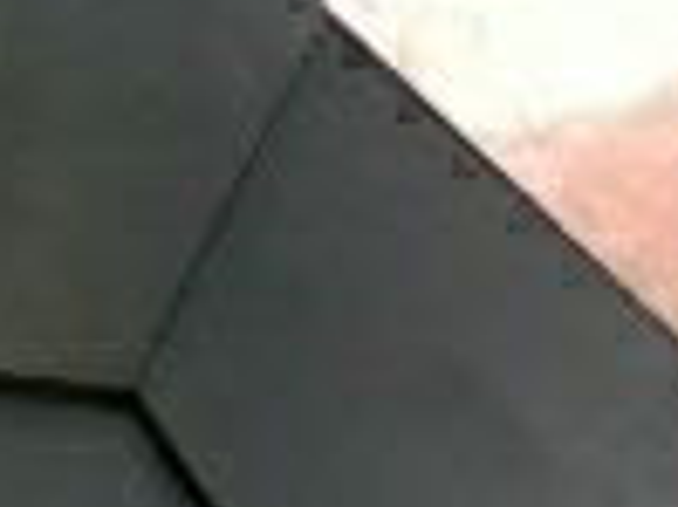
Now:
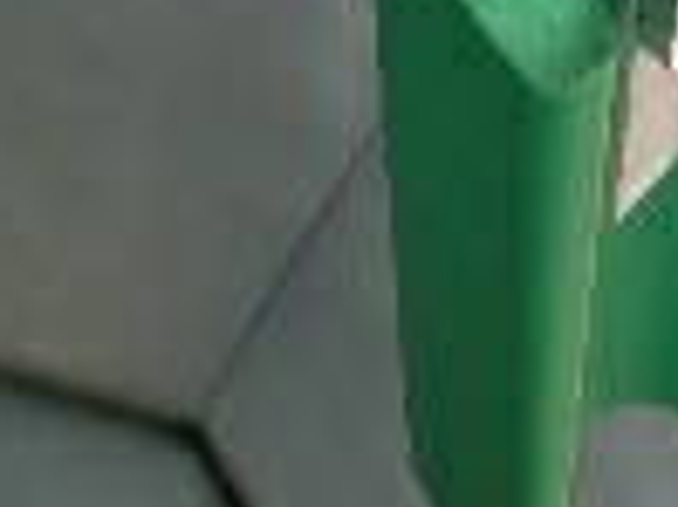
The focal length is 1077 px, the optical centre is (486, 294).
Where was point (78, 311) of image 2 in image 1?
[17, 315]
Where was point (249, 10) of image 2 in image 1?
[152, 23]
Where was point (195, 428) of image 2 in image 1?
[130, 394]
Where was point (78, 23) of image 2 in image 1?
out of view
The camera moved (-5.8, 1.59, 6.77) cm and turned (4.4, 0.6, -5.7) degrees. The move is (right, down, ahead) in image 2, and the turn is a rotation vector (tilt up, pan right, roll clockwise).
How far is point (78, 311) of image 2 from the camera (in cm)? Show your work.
Same point in image 1: (17, 315)
Lens distortion: small
With the camera's turn undone = (17, 315) rotated by (-4.4, -0.6, 5.7) degrees = (-2, 350)
Shift in x = -2 - 78 = -80 px
Pixels from centre = -2 - 486 = -488 px
Depth = (focal length * move right - pixels from centre * move ahead) / shift = (1077 * (-5.8) - (-488) * 6.77) / (-80) = (-6246.6 - (-3303.76)) / (-80) = -2942.84 / (-80) = 36.8 cm
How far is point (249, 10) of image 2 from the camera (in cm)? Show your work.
Same point in image 1: (152, 23)
Lens distortion: small, but non-square pixels can throw off triangulation
Estimated depth ≈ 45.8 cm
